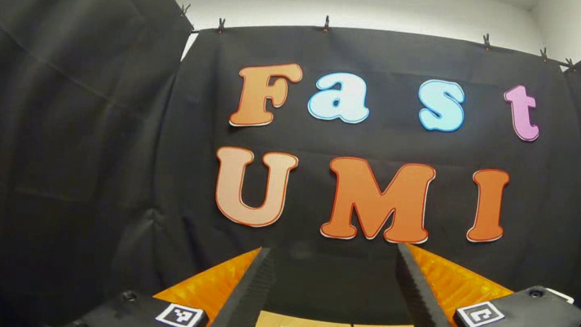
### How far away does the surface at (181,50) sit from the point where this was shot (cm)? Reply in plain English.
The distance from the camera to the surface at (181,50) comes out to 105.4 centimeters.

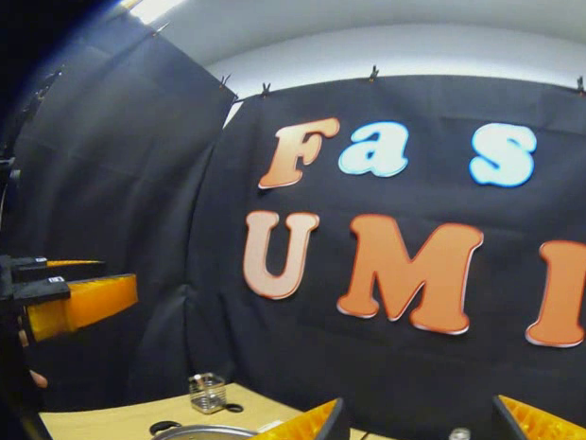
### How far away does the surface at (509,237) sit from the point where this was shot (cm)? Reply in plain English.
The distance from the camera to the surface at (509,237) comes out to 59.8 centimeters.

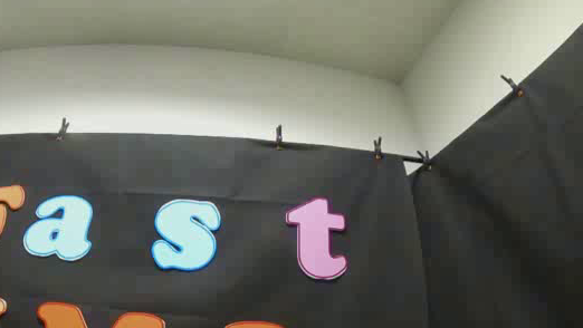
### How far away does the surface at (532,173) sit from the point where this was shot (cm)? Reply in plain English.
The distance from the camera to the surface at (532,173) comes out to 74.5 centimeters.

